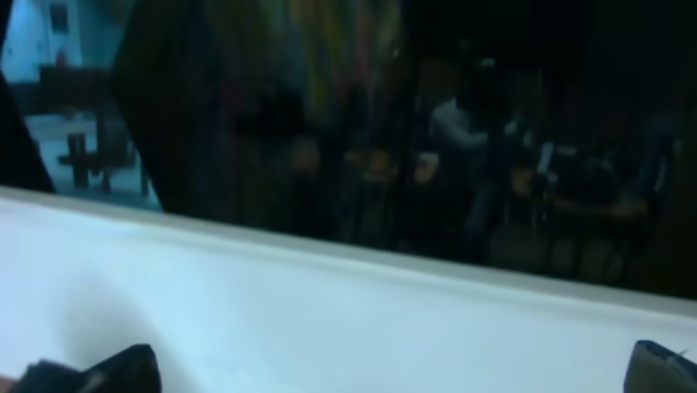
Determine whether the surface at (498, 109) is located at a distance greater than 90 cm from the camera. Nope
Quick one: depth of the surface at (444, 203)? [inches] 27.9 in
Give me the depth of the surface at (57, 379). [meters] 0.842 m
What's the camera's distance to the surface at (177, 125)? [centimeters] 80.0 cm
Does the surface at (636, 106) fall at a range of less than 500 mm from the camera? Nope
